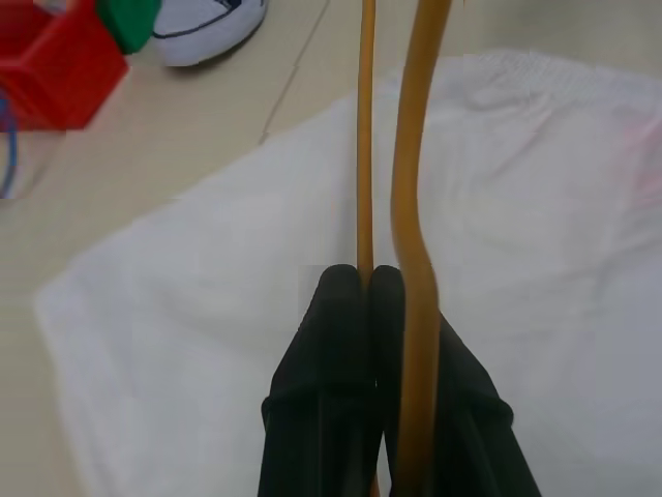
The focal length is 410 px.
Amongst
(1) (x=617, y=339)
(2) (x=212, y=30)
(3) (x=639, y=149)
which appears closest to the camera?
(1) (x=617, y=339)

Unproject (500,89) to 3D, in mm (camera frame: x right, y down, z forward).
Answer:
(109, -105, 261)

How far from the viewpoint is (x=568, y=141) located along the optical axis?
0.766 ft

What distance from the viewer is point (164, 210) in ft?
0.917

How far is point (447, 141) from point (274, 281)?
0.136 meters

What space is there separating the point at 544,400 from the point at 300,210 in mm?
163

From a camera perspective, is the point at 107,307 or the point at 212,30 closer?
the point at 107,307

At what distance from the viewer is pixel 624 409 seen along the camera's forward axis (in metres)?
0.161

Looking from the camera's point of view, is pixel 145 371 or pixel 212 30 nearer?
pixel 145 371

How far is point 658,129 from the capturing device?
22.4cm

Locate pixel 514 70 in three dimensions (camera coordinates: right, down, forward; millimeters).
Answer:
(121, -119, 266)

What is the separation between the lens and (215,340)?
221mm

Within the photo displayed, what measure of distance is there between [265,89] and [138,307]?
0.210 metres

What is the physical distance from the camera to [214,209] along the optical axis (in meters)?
0.270

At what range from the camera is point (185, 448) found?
19.6 cm

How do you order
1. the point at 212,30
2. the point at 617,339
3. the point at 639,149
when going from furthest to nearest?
1. the point at 212,30
2. the point at 639,149
3. the point at 617,339

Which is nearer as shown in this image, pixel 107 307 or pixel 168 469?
pixel 168 469

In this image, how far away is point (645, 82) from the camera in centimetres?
24.3

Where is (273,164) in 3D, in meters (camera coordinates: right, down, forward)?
(-0.039, -0.060, 0.279)

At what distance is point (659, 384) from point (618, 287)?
44 mm

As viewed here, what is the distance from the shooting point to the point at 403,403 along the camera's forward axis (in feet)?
0.197

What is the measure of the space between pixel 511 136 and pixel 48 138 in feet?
1.374
